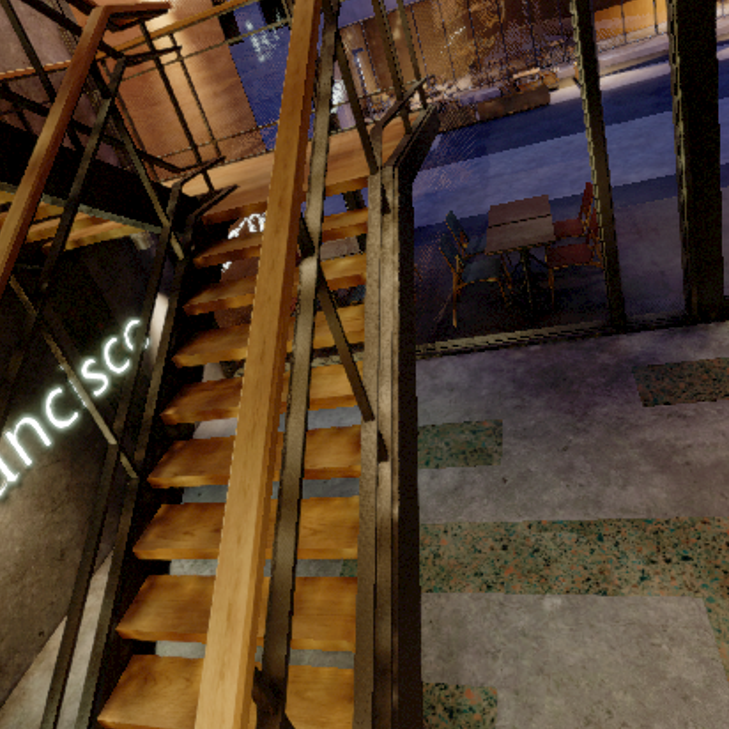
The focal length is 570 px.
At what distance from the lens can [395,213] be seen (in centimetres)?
269

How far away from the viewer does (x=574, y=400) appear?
4440 mm

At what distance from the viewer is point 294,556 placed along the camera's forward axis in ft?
4.70

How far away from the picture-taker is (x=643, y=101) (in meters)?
12.8

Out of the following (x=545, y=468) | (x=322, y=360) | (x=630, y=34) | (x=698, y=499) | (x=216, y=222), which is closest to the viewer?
(x=216, y=222)

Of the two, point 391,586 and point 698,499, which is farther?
point 698,499

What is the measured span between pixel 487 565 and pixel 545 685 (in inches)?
28.4

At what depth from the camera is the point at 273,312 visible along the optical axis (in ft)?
4.83

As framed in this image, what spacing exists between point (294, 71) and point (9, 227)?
4.09 feet

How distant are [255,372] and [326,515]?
109cm

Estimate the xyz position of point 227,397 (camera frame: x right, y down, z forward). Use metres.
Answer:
(-0.65, 0.14, 2.70)

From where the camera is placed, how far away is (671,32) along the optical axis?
367cm

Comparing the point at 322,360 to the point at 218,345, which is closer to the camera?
the point at 218,345

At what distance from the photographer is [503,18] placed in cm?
2348

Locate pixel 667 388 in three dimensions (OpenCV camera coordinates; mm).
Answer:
(2237, 156, 4254)

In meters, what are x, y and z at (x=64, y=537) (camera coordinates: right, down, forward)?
(-2.16, 1.22, 4.19)

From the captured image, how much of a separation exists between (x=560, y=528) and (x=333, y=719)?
2.01 metres

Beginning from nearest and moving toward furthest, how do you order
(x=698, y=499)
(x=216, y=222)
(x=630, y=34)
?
1. (x=216, y=222)
2. (x=698, y=499)
3. (x=630, y=34)

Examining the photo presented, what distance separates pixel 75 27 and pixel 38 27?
1983 millimetres

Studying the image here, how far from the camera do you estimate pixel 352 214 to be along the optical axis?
290 centimetres

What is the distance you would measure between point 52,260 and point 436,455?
3000 mm

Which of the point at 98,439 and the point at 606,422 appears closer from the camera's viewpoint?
the point at 606,422

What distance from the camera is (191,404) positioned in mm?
2743
